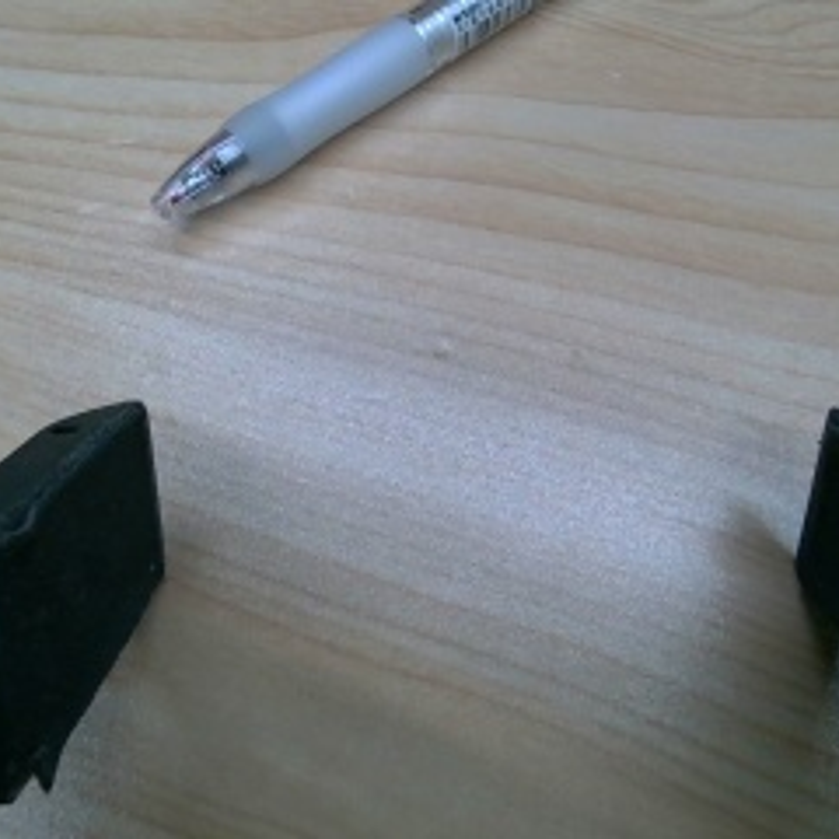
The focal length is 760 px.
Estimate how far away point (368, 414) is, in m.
0.111
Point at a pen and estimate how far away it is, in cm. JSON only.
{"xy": [347, 96], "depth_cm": 12.8}
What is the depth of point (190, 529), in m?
0.103
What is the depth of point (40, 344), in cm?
11.6
